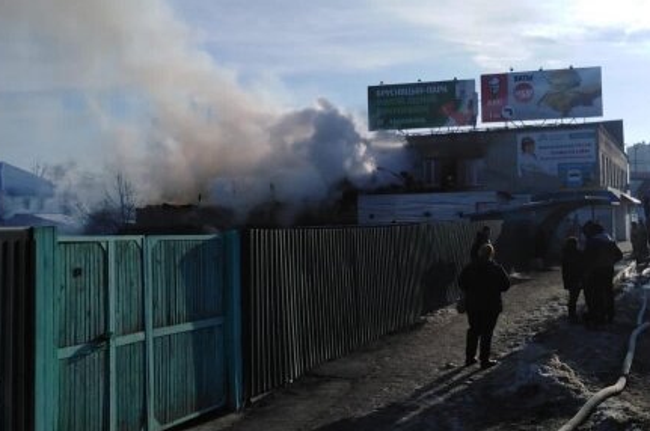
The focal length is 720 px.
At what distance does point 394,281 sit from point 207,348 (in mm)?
5841

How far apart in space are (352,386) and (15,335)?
4388mm

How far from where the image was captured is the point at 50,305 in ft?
17.4

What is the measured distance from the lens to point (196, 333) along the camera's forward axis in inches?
280

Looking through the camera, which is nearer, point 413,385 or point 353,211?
point 413,385

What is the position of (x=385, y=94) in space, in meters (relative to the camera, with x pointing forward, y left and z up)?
(49.70, -4.15, 8.33)

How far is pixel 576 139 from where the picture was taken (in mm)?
42779

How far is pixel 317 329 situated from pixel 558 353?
128 inches

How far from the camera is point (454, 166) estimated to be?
46742 mm

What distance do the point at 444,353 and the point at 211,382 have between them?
4.12 metres

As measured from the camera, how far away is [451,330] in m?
12.4

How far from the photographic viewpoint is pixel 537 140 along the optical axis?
143ft

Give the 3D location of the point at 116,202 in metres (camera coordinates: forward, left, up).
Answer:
(34.41, 9.80, 0.60)

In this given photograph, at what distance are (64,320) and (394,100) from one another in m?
45.5

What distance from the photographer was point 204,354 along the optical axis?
7212mm

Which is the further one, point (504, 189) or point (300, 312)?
point (504, 189)

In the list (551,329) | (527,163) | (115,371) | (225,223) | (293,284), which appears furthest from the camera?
(527,163)

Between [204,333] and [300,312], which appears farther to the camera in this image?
[300,312]

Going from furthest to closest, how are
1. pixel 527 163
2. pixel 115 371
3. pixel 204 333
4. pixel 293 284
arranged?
pixel 527 163, pixel 293 284, pixel 204 333, pixel 115 371

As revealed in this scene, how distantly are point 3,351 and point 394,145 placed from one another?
133 ft

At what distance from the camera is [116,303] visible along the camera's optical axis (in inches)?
240

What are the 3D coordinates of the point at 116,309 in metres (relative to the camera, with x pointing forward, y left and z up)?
(6.09, 1.74, -0.79)

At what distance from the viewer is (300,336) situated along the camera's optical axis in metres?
9.16
